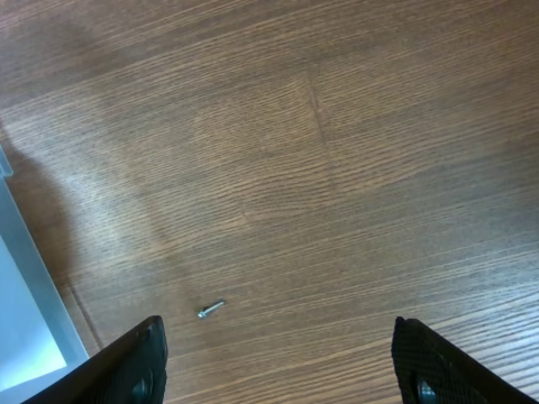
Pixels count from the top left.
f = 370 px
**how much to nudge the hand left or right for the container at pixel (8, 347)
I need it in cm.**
left: 23.5

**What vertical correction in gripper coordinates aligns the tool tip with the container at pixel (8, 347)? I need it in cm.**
down: 16.5

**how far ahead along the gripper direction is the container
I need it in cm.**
14.9

